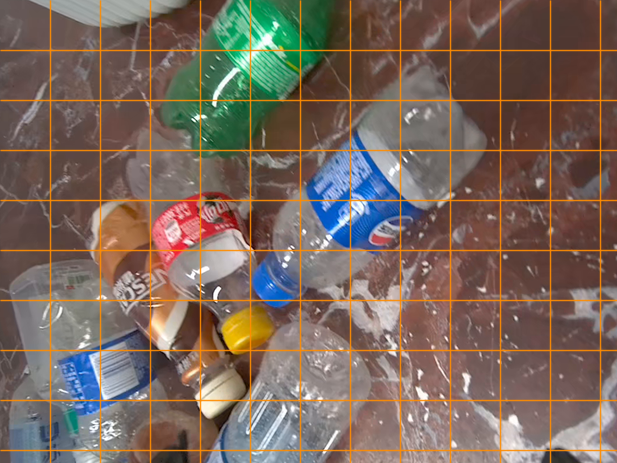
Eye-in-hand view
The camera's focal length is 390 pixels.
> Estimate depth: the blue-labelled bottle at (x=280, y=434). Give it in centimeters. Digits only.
20.7
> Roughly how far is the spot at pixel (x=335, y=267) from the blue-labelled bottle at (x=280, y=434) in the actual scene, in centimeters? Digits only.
8.7
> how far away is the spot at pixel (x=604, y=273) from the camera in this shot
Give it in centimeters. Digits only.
17.5
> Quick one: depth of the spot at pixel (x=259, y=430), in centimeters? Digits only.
21.4
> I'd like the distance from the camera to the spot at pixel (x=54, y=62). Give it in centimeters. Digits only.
50.2
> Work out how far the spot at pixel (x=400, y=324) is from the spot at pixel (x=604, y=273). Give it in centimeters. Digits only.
11.1
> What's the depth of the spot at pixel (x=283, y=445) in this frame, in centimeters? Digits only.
20.8
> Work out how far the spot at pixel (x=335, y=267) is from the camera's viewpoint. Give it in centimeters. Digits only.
22.4
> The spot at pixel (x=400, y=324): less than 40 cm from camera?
yes
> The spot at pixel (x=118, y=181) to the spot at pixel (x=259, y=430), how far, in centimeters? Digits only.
29.3
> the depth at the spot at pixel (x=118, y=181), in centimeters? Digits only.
41.5
